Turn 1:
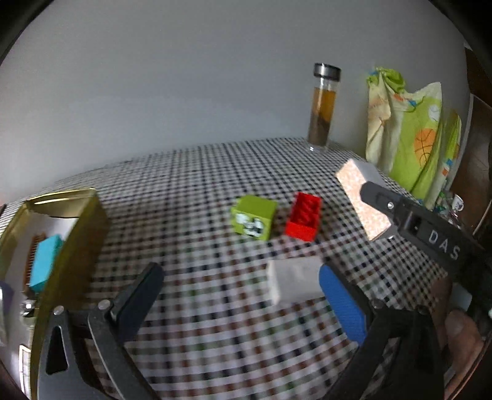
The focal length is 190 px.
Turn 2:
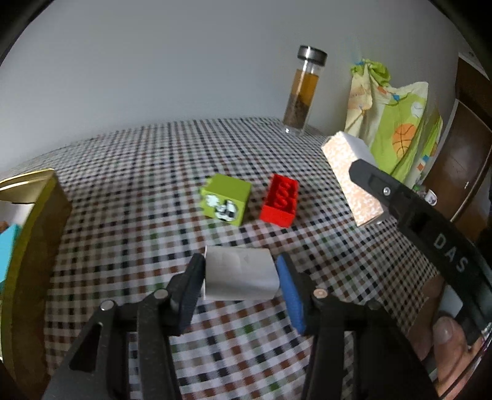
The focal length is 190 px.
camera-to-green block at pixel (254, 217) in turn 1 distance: 18.4 centimeters.
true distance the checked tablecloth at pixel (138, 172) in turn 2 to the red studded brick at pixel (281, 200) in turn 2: 18.0 centimeters.
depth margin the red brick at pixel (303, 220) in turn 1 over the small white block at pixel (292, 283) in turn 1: 6.4 centimeters.
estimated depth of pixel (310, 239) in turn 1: 18.9 centimeters.
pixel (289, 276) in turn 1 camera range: 14.0 centimeters.
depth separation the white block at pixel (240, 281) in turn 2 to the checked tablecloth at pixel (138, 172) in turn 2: 10.9 centimeters.
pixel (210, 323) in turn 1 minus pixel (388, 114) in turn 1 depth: -27.1 centimeters.
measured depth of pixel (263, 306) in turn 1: 14.1 centimeters.
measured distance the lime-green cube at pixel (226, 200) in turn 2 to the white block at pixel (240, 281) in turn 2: 7.8 centimeters.
